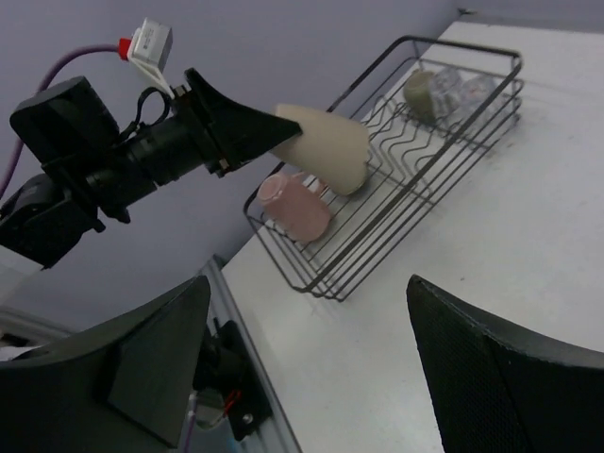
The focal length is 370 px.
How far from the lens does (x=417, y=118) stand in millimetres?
634

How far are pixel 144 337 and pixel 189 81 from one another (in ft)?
0.956

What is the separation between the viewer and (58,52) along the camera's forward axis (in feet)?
1.745

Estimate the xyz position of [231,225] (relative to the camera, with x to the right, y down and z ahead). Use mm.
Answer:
(-169, -16, 805)

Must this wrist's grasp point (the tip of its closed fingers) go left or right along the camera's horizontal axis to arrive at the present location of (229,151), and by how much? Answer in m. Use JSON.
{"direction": "left", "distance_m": 0.073}

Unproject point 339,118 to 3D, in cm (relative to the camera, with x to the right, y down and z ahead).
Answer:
(3.2, -12.3, 40.0)

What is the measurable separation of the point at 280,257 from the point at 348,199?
165 millimetres

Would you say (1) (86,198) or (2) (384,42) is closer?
(1) (86,198)

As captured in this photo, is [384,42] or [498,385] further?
[384,42]

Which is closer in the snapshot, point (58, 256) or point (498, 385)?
point (498, 385)

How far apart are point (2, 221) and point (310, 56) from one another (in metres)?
0.558

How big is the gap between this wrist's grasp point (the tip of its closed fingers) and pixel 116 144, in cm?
26.6

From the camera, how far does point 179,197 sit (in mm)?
724

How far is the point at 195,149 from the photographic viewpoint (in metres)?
0.346

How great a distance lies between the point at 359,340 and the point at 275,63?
498mm

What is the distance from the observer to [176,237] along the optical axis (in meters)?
0.766

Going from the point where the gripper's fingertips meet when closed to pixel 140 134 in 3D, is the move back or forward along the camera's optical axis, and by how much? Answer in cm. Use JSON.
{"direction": "forward", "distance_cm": 18.7}

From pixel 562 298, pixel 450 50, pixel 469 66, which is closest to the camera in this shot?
pixel 562 298

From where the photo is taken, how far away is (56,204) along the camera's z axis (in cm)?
32.3

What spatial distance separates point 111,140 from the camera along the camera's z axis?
32.5 centimetres

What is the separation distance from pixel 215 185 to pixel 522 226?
54.4 cm

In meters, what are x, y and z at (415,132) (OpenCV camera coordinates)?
(0.184, -0.173, 0.642)

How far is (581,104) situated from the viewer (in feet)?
1.577

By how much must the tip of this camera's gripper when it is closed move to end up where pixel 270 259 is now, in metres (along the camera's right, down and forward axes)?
(-0.073, 0.033, 0.562)

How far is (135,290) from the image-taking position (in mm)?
786

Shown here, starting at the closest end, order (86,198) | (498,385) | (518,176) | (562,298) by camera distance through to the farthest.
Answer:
(498,385)
(86,198)
(562,298)
(518,176)

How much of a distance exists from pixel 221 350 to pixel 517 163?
1.630 ft
